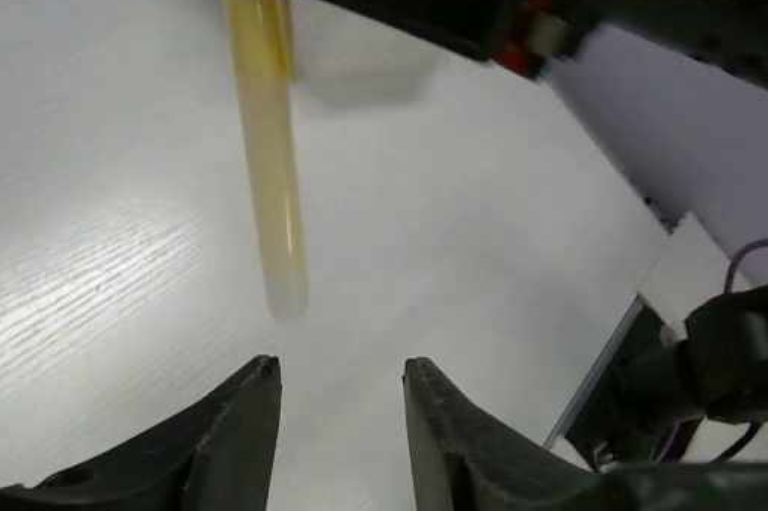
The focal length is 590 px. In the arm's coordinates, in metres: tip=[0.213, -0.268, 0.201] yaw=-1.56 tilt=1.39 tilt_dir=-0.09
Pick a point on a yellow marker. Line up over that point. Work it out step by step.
Yellow marker: pixel (257, 8)
Where the gripper would land: (172, 486)
Gap right in the picture ~ -0.034 m (as if seen from straight overhead; perspective puts the point's pixel right of the landing spot)
Gap up in the picture ~ 0.098 m
Picture right, in the arm's axes = (cos(yaw), sin(yaw)) = (cos(-1.56), sin(-1.56)) = (0.011, -1.000)
Picture up, in the arm's axes = (-sin(yaw), cos(yaw)) = (1.000, 0.011)
Move = gap right * picture right + gap up * picture up = -0.034 * (0.011, -1.000) + 0.098 * (1.000, 0.011) = (0.098, 0.035) m
New position = tip + move = (0.213, -0.268) + (0.098, 0.035) = (0.311, -0.233) m
Distance to move = sqrt(0.098**2 + 0.035**2) = 0.104 m
Lined up before moving (within 0.02 m)? 0.104 >= 0.02, so no
